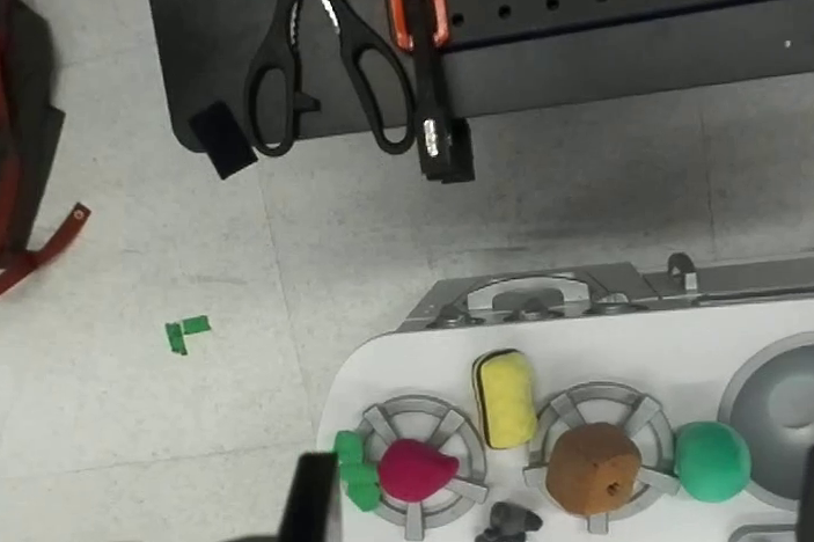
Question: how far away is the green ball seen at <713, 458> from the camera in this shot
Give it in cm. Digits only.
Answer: 71.9

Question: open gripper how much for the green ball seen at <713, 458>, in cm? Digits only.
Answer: 6.2

